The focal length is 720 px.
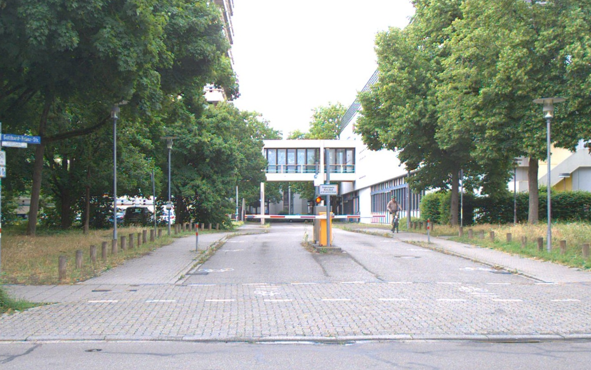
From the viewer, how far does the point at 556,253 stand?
66.3ft

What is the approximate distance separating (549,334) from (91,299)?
746 centimetres

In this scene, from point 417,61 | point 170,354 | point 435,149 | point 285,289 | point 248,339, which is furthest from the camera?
point 435,149

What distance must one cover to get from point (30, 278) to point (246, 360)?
8.97m

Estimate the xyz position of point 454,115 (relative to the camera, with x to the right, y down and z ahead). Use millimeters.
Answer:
(6457, -2690, 29757)

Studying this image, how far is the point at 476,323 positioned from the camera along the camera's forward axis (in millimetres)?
10229

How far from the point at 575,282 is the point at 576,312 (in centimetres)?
408

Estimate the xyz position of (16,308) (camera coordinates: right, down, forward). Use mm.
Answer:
(-4454, 1875, 11195)

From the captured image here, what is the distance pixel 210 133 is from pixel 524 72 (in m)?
20.7

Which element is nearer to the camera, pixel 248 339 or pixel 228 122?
pixel 248 339

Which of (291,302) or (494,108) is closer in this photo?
(291,302)

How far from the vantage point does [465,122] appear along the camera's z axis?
30.1 meters

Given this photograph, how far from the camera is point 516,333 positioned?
9629mm

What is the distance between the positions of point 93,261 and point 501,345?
11.5 metres

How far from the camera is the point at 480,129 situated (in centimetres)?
2951

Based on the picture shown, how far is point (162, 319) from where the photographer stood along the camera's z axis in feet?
34.2

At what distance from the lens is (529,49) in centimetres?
2902

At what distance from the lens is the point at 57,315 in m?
10.8

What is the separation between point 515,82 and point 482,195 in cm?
1402

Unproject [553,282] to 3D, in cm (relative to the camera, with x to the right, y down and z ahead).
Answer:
(531, 191, 1506)

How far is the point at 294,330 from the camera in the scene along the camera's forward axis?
972cm

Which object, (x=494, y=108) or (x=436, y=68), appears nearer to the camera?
(x=494, y=108)

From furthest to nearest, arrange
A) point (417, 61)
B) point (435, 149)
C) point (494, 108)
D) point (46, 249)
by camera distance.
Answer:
point (435, 149) → point (417, 61) → point (494, 108) → point (46, 249)
